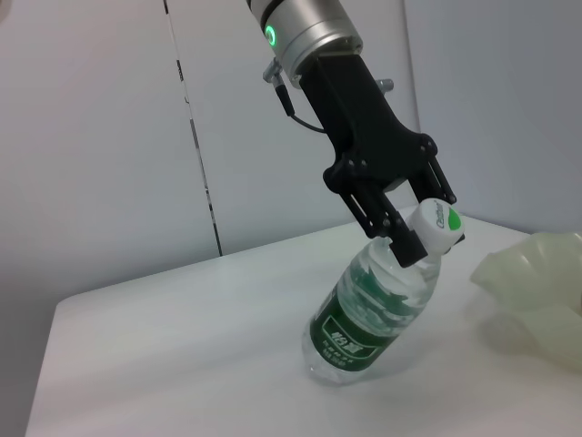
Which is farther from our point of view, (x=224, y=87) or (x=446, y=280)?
(x=224, y=87)

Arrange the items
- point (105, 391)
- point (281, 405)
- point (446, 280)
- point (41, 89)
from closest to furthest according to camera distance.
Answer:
point (281, 405), point (105, 391), point (446, 280), point (41, 89)

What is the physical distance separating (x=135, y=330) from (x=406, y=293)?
1.219 feet

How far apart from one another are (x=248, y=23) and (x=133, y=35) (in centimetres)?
16.6

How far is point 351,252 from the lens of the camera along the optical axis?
2.515 feet

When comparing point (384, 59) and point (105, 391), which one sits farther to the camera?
point (384, 59)

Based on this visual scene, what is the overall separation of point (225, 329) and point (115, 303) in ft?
0.691

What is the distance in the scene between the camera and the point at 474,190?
81.1 cm

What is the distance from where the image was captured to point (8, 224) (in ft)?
2.489

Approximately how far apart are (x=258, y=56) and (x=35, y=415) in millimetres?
566

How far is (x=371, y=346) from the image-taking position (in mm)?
394

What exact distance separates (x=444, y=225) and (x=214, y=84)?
21.69 inches

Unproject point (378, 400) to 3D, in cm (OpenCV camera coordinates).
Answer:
(6.2, 13.6, 41.9)

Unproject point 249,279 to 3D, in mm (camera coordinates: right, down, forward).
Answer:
(-63, 80, 727)

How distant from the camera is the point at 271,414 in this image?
1.386ft

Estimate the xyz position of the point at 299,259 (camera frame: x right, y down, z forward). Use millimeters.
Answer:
(3, 56, 773)

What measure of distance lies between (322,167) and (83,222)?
37.2cm

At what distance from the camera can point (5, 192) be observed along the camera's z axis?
750mm

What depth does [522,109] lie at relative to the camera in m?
0.678

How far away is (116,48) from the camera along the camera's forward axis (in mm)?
766

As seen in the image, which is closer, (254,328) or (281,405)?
(281,405)

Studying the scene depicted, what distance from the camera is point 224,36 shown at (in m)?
0.808

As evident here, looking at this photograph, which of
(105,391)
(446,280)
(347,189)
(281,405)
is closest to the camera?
(347,189)
